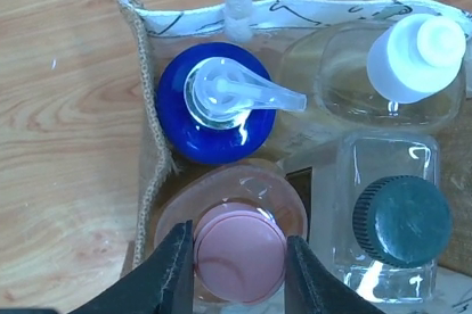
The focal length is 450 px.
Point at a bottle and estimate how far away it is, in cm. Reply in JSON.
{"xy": [379, 213], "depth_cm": 16.4}
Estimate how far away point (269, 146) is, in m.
0.23
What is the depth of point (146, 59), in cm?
17.7
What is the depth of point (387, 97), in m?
0.18
